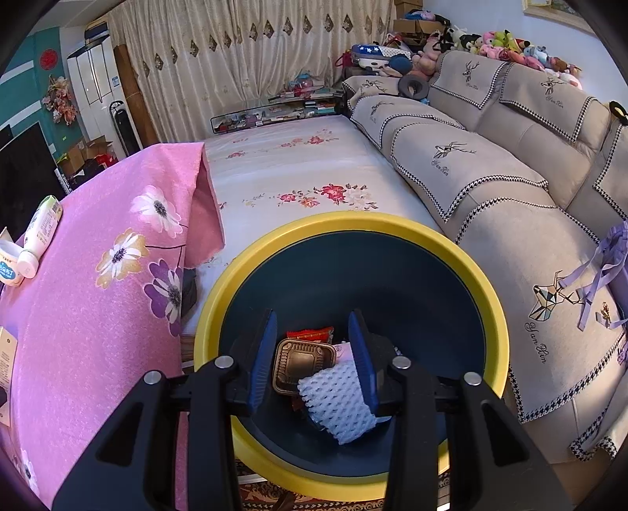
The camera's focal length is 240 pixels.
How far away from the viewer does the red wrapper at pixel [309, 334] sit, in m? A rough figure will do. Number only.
0.31
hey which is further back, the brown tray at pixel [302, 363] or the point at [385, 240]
brown tray at pixel [302, 363]
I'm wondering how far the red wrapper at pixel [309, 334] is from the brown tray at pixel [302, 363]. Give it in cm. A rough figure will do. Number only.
4
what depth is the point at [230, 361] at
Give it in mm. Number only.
76
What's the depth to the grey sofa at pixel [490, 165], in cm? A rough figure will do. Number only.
65
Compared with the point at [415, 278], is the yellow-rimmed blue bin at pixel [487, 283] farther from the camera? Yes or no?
No
